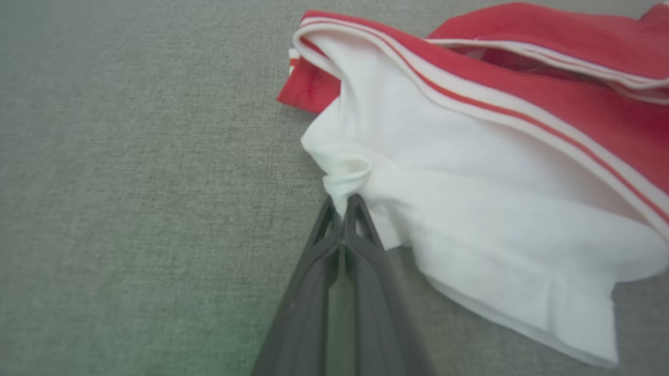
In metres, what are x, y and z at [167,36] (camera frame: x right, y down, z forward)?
(-0.096, -0.087, 0.156)

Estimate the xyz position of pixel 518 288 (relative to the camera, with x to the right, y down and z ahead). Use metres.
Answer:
(0.059, 0.032, 0.084)

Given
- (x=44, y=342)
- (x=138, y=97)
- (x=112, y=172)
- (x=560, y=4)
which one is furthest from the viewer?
(x=560, y=4)

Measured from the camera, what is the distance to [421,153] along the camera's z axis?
105mm

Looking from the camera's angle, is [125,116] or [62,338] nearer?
[62,338]

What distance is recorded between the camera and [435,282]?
88 millimetres

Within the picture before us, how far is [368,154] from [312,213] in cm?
3.1

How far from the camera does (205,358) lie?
82 mm

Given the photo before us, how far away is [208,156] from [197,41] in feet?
0.27

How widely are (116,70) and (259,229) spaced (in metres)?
0.12

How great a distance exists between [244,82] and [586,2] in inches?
10.91

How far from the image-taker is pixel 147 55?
0.480ft

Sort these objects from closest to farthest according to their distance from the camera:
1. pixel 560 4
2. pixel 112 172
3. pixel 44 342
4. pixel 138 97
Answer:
pixel 44 342 < pixel 112 172 < pixel 138 97 < pixel 560 4

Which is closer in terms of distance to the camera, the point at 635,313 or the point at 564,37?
the point at 635,313

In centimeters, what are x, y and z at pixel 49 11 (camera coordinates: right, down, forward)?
(-20.0, -12.4, 18.2)

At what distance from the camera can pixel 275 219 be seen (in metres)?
0.10

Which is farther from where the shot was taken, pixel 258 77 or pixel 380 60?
pixel 258 77

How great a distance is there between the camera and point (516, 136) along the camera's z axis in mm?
103

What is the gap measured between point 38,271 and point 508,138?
0.18m

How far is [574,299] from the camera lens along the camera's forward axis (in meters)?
0.08

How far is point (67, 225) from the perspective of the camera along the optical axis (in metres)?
0.10

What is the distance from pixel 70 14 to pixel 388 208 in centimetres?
24.6

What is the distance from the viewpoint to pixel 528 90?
10.6 cm
